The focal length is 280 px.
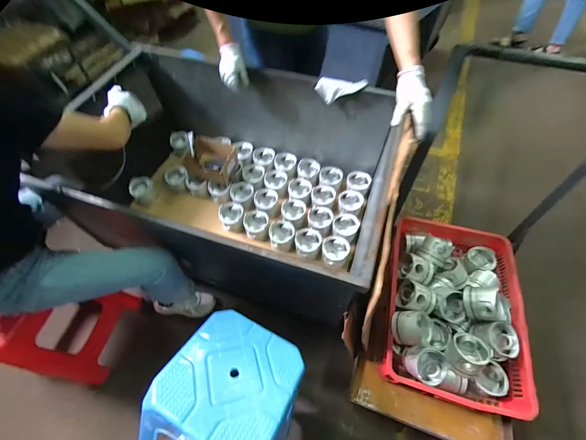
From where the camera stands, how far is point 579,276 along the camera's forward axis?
1311 mm

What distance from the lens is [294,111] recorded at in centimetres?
116.3

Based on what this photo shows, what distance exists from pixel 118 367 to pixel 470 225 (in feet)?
5.96

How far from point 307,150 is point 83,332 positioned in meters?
1.27

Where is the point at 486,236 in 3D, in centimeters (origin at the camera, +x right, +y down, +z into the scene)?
(75.2, 6.4, 107.3)

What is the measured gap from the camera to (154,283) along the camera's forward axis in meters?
0.88

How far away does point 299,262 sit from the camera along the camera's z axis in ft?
2.06

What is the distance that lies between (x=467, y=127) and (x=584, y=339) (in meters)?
1.35

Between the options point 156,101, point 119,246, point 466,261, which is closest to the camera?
point 119,246

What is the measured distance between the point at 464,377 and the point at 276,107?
118.9 cm

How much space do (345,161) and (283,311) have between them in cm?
78.1

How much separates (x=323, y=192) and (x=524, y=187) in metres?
1.24

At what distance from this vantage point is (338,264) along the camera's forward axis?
1117mm

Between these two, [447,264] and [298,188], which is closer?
[447,264]

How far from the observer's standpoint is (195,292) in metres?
1.19

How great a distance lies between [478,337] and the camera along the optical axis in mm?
917

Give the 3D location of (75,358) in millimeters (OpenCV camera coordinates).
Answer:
(-798, 508, 1011)

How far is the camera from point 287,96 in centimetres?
110.1

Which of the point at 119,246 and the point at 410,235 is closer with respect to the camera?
the point at 119,246

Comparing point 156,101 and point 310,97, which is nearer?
point 310,97

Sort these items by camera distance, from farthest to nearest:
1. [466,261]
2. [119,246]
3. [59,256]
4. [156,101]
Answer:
1. [156,101]
2. [466,261]
3. [119,246]
4. [59,256]

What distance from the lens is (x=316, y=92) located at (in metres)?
1.02

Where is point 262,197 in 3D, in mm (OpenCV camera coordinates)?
(-139, -100, 1242)
